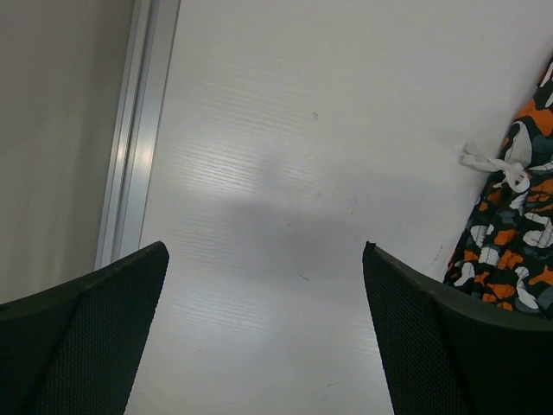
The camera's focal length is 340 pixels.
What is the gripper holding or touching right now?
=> The gripper's jaws are open and don't appear to be holding anything.
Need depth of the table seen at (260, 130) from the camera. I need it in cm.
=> 34.8
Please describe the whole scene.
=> The view looks down at a smooth white surface with a few small marks and soft shadows on it. A metallic strip runs along the left side, and a dark fabric with an orange and white pattern lies at the right edge. Two black gripper jaws come in from the bottom corners.
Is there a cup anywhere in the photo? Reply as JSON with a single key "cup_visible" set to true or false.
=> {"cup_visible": false}
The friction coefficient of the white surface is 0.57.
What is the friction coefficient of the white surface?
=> The white surface has a friction coefficient of 0.57.
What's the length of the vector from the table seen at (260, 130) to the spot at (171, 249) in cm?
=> 15.5
